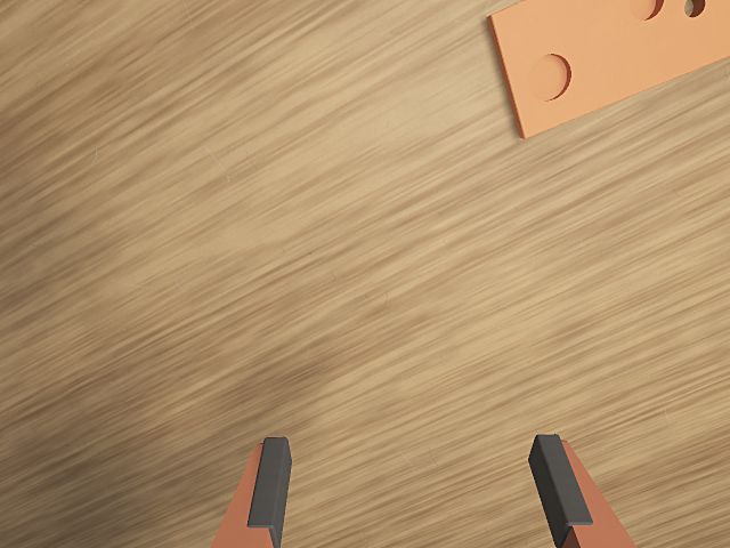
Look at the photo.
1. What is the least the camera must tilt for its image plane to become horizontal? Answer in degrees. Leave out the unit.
21
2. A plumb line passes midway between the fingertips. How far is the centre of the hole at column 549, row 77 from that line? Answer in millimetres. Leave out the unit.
129
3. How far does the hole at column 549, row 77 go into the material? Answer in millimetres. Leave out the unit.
6
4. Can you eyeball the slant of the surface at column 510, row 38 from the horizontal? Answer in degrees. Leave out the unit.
0
